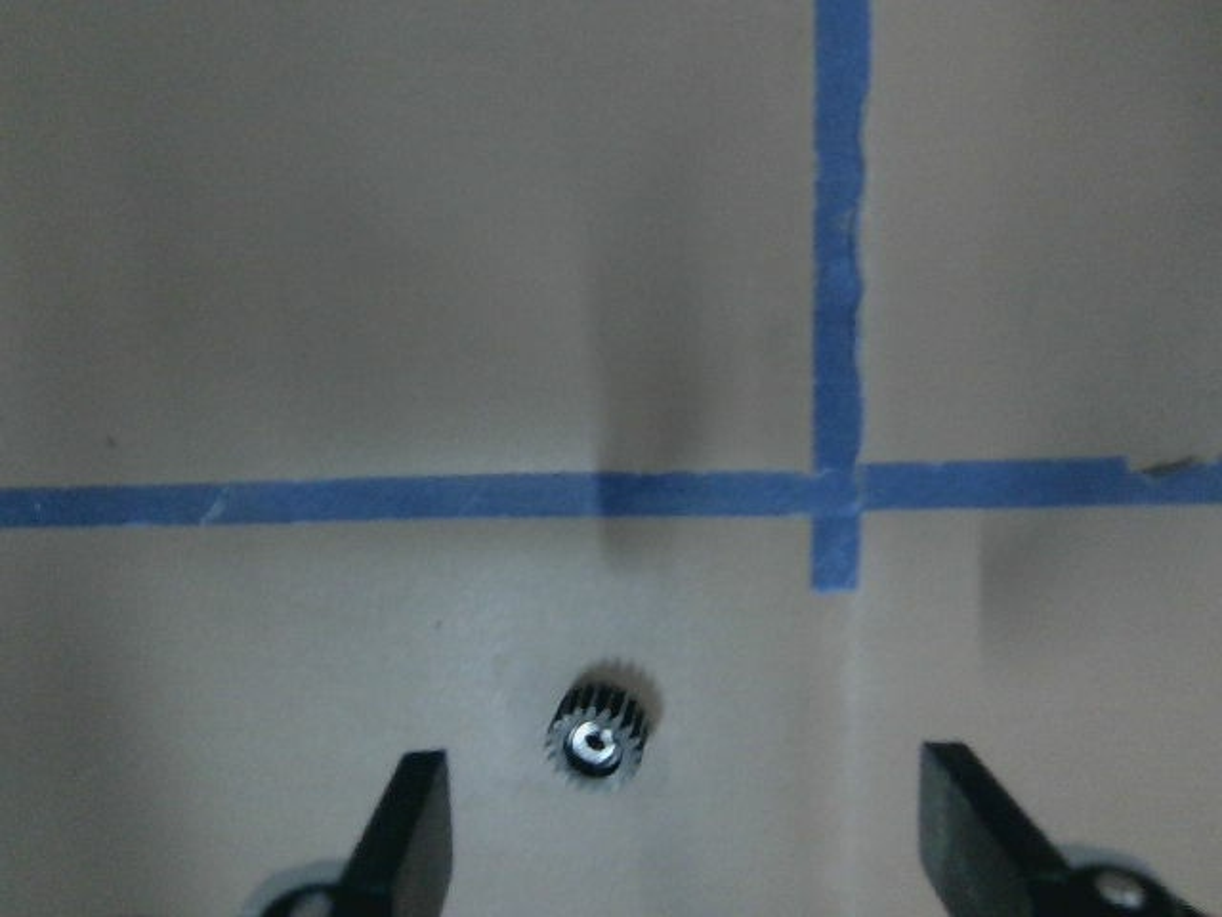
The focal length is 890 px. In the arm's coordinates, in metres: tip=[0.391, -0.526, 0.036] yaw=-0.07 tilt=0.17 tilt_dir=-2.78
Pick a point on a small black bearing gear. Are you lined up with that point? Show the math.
Small black bearing gear: at (600, 730)
Where the gripper would land: (695, 684)
Gap right in the picture ~ -0.021 m
Gap up in the picture ~ -0.011 m
Picture right, in the arm's axes = (cos(yaw), sin(yaw)) = (cos(-0.07), sin(-0.07)) = (0.998, -0.070)
Picture up, in the arm's axes = (-sin(yaw), cos(yaw)) = (0.070, 0.998)
Move = gap right * picture right + gap up * picture up = -0.021 * (0.998, -0.070) + (-0.011) * (0.070, 0.998) = (-0.022, -0.010) m
Target = tip + move = (0.391, -0.526) + (-0.022, -0.010) = (0.369, -0.536) m
Length of the move = sqrt((-0.022)**2 + (-0.010)**2) = 0.024 m
Lined up (within 0.02 m)? 0.024 >= 0.02, so no
